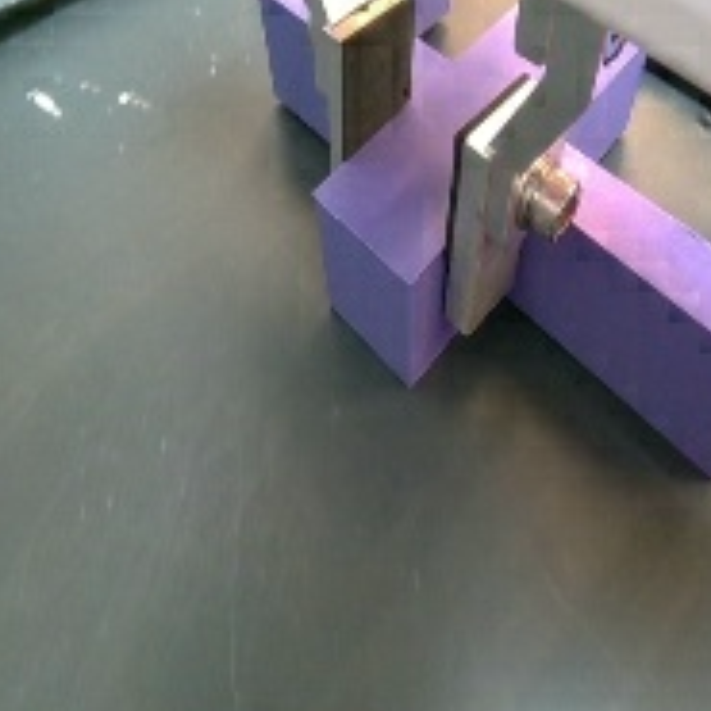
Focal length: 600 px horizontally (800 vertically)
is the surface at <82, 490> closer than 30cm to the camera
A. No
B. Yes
B
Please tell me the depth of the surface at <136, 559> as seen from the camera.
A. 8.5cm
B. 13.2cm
B
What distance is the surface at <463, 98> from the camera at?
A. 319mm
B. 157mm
B
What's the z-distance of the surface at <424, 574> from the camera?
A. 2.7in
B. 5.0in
B
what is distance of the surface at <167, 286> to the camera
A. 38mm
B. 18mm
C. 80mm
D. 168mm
D
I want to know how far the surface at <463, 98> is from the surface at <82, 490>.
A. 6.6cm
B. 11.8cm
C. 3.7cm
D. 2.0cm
B
